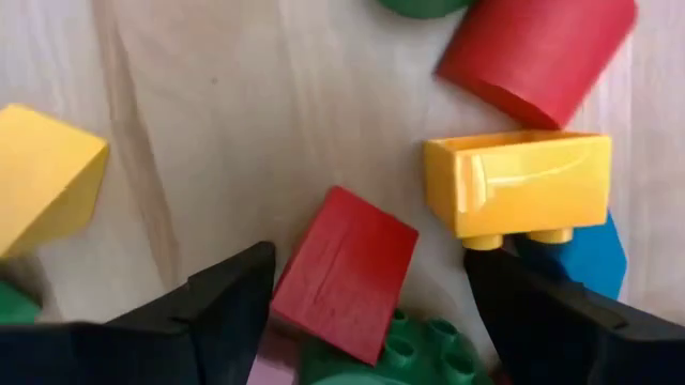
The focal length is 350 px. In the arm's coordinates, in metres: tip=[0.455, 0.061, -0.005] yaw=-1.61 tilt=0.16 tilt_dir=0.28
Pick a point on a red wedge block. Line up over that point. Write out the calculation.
Red wedge block: at (345, 271)
Spot straight below the gripper: (377, 252)
Offset right in the picture ≈ -0.009 m
Offset up in the picture ≈ 0.003 m
Picture right, in the arm's axes = (cos(yaw), sin(yaw)) = (cos(-1.61), sin(-1.61)) = (-0.039, -0.999)
Picture up, in the arm's axes = (-sin(yaw), cos(yaw)) = (0.999, -0.039)
Move = offset right × picture right + offset up × picture up = -0.009 × (-0.039, -0.999) + 0.003 × (0.999, -0.039) = (0.003, 0.009) m
New position = tip + move = (0.455, 0.061) + (0.003, 0.009) = (0.458, 0.070) m
Length of the move = √(0.003² + 0.009²) = 0.009 m
Lined up already (within 0.02 m)? 0.009 < 0.02, so yes
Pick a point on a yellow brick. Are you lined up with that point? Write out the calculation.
Yellow brick: at (518, 183)
Spot straight below the gripper: (377, 252)
Offset right in the picture ≈ 0.027 m
Offset up in the picture ≈ 0.027 m
Picture right, in the arm's axes = (cos(yaw), sin(yaw)) = (cos(-1.61), sin(-1.61)) = (-0.039, -0.999)
Picture up, in the arm's axes = (-sin(yaw), cos(yaw)) = (0.999, -0.039)
Move = offset right × picture right + offset up × picture up = 0.027 × (-0.039, -0.999) + 0.027 × (0.999, -0.039) = (0.026, -0.028) m
New position = tip + move = (0.455, 0.061) + (0.026, -0.028) = (0.481, 0.033) m
Length of the move = √(0.026² + (-0.028)²) = 0.038 m
Lined up (within 0.02 m)? 0.038 ≥ 0.02, so no
